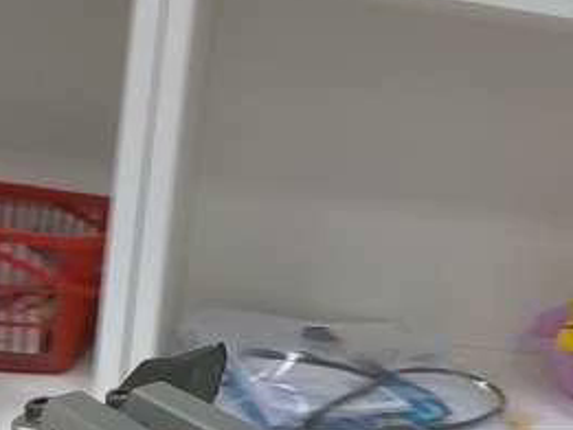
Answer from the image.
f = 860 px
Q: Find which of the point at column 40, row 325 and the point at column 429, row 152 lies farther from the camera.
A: The point at column 429, row 152
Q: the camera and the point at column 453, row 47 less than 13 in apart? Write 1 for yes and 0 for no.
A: 0
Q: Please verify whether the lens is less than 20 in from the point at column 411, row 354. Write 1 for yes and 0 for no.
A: 0
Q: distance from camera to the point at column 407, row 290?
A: 34.2 in
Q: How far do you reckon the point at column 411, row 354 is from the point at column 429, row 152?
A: 8.0 in
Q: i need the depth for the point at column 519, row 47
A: 32.1 in
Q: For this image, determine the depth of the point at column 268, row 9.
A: 31.9 in
